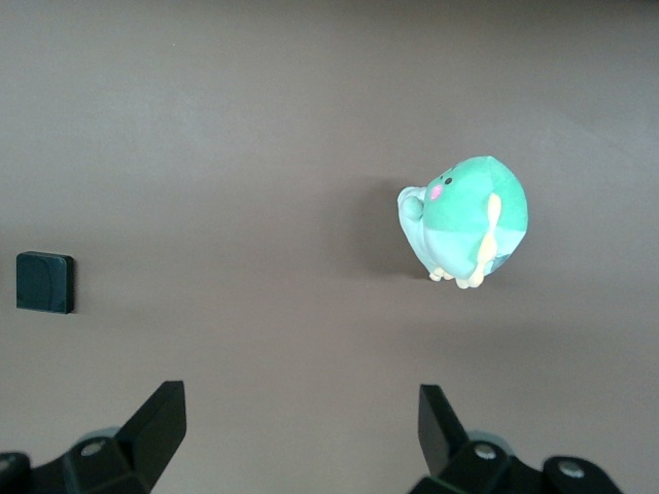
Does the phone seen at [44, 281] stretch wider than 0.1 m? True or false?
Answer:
false
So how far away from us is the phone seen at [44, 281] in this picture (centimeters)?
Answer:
It's about 56.2 cm away.
